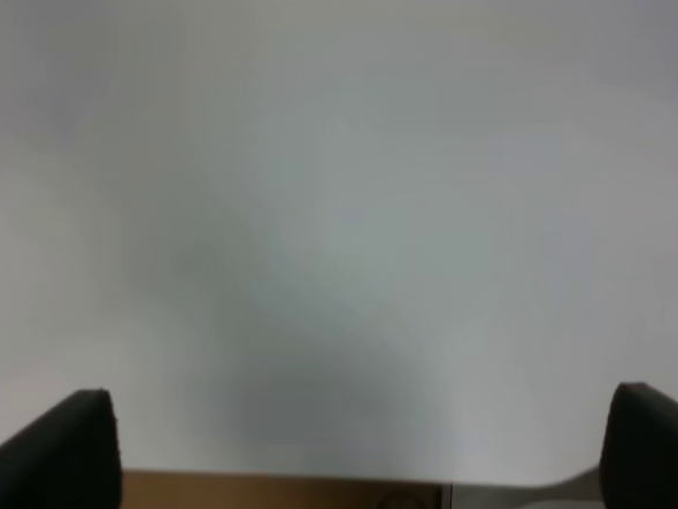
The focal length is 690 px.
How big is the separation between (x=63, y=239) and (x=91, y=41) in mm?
92

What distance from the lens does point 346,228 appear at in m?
0.326

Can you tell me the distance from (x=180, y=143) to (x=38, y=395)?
5.86 inches

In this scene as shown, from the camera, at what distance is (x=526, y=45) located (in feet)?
1.032

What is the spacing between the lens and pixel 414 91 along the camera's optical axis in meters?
0.320

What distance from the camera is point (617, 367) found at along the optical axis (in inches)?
12.97

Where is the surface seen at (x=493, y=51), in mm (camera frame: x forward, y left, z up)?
(316, -69, 91)

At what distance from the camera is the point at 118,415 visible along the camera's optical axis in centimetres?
35.5

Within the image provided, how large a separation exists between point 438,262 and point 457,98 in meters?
0.076

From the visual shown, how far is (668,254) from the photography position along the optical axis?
32.3cm

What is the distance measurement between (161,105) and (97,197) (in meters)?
0.053

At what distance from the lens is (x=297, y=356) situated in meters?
0.337

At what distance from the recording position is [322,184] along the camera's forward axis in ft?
1.068

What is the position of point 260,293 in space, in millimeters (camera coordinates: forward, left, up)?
(333, 38, -19)

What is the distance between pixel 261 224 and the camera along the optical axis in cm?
32.8

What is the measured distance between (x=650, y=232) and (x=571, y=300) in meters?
0.047

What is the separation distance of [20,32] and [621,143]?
0.276 m

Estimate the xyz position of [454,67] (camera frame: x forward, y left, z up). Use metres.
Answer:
(0.318, -0.052, 0.085)
